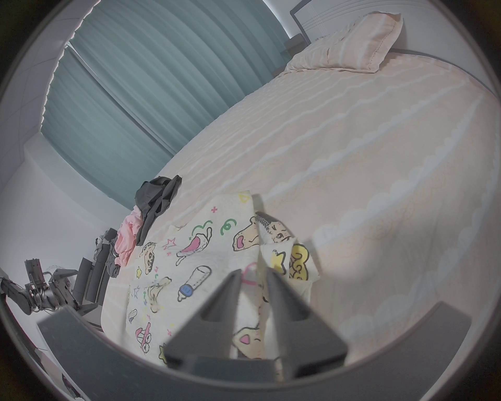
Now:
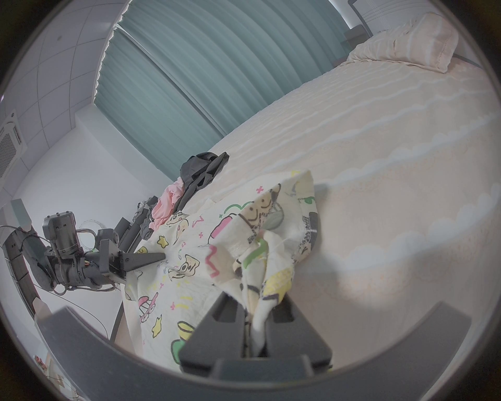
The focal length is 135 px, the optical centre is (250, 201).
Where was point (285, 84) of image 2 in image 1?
[229, 97]
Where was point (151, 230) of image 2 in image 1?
[118, 266]
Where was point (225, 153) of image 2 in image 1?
[177, 176]
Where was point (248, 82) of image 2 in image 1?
[193, 98]
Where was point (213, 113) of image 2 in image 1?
[160, 132]
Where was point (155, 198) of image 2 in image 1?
[113, 231]
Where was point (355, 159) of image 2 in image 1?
[283, 174]
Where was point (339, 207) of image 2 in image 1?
[273, 216]
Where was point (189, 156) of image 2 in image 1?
[141, 182]
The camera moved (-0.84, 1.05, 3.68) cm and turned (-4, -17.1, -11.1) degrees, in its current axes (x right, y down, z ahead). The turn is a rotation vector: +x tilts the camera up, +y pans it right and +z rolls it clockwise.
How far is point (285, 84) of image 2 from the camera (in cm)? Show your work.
In image 1: (229, 97)
Lens distortion: too large to triangulate
Estimated depth ≈ 101.6 cm
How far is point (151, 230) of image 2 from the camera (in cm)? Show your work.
In image 1: (118, 266)
Lens distortion: too large to triangulate
Estimated depth ≈ 59.9 cm
